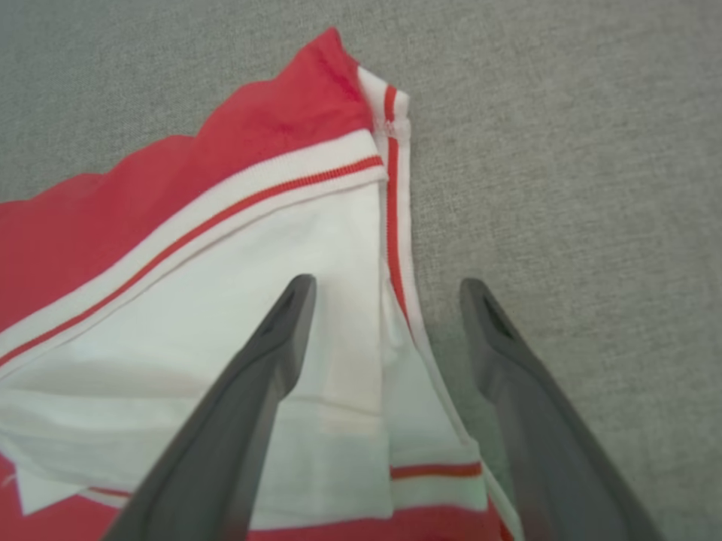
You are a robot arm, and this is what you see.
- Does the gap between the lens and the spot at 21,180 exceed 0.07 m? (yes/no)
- Yes.
